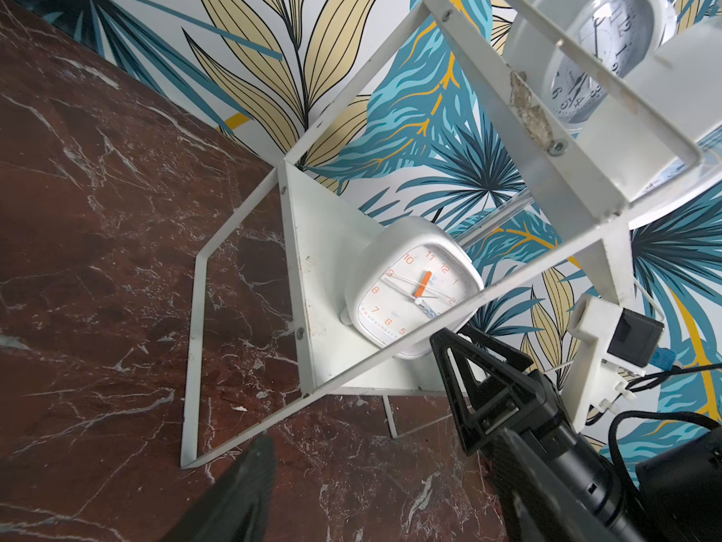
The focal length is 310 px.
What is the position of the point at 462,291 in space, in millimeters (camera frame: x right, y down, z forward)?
(83, 15, 246)

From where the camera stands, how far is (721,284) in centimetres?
55.5

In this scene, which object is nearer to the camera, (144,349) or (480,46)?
(480,46)

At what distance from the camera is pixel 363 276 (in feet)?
0.733

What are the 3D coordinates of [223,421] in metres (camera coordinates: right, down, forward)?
(-0.127, 0.132, 0.305)

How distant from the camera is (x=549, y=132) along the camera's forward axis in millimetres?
131

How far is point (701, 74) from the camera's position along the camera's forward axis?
0.378 feet

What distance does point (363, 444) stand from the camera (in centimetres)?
41.3

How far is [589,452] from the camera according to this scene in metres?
0.204

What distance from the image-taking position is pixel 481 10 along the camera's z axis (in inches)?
19.72

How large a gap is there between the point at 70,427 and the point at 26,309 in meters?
0.088

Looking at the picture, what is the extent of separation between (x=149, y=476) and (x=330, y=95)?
21.36 inches

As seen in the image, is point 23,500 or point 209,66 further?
point 209,66

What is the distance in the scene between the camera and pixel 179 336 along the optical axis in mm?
316

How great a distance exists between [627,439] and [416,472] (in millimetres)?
478

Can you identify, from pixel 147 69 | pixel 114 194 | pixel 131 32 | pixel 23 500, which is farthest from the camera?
pixel 147 69

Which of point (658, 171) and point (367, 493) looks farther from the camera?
point (367, 493)

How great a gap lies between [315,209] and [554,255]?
0.214 metres

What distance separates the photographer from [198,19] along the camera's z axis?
0.439 m

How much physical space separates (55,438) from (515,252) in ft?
2.990

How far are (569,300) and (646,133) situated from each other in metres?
0.729

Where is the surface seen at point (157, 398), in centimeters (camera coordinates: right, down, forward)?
(-16.9, 10.0, 27.7)

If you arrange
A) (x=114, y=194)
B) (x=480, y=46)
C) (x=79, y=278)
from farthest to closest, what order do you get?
(x=114, y=194) → (x=79, y=278) → (x=480, y=46)
